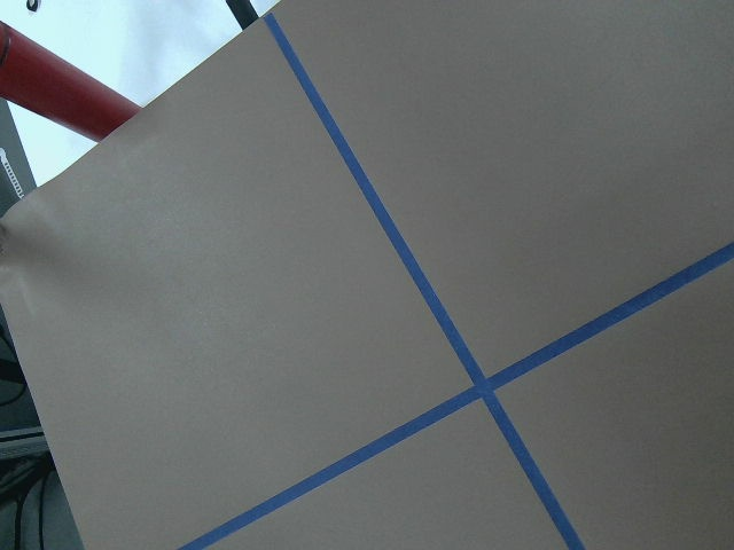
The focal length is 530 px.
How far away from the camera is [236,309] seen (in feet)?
1.574

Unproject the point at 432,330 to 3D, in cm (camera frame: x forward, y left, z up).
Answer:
(42.4, -5.2, -4.2)

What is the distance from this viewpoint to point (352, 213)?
0.458 metres

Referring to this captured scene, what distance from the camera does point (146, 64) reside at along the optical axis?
674 millimetres

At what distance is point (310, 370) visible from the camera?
0.451m

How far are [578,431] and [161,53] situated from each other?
0.636m

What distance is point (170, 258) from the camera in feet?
1.670

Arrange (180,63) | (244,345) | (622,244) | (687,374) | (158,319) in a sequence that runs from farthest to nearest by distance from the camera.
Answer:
1. (180,63)
2. (158,319)
3. (244,345)
4. (622,244)
5. (687,374)

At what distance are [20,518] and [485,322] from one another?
61.99 inches

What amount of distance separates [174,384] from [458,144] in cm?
32.9

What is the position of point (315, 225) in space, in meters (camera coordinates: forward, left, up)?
(0.467, 0.045, 0.047)

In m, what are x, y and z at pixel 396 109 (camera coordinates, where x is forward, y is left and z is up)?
(0.459, -0.025, 0.145)

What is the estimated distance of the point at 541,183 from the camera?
1.356ft

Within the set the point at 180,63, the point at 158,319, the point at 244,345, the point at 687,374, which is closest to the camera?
the point at 687,374

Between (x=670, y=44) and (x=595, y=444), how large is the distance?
0.990 feet

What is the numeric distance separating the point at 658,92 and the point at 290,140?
0.987 ft

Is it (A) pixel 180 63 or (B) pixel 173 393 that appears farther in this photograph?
(A) pixel 180 63

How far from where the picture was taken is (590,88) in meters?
0.412

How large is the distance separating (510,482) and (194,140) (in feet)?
1.360

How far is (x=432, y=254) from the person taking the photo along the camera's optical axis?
0.432 metres

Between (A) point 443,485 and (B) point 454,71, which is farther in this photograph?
(B) point 454,71

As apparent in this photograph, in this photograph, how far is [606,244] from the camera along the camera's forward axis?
1.291ft

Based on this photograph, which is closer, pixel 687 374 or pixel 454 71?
pixel 687 374
